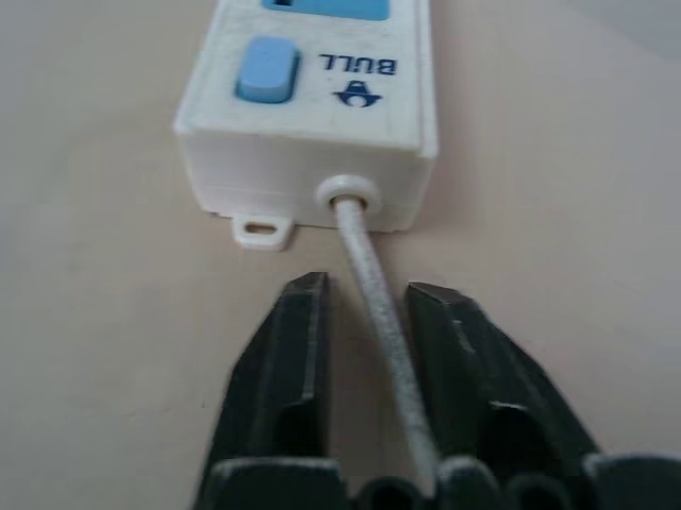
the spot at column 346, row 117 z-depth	10.5cm.
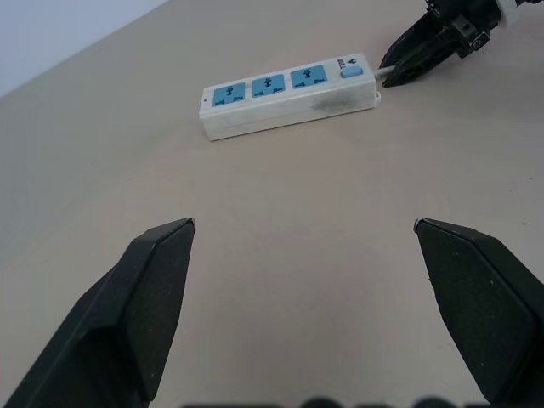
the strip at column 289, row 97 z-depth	31.8cm.
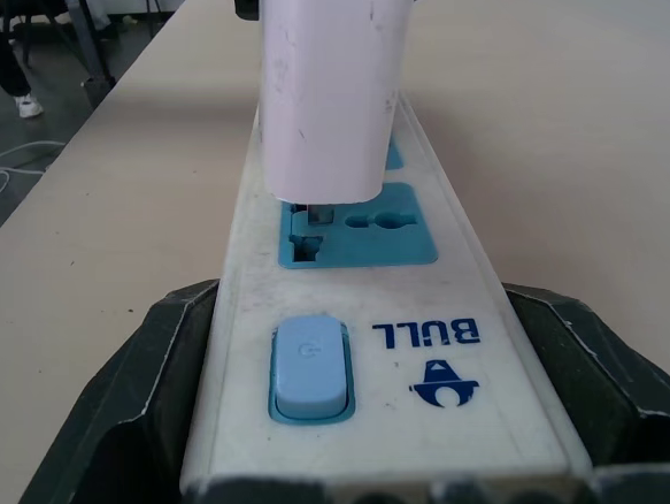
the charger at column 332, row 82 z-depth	6.8cm.
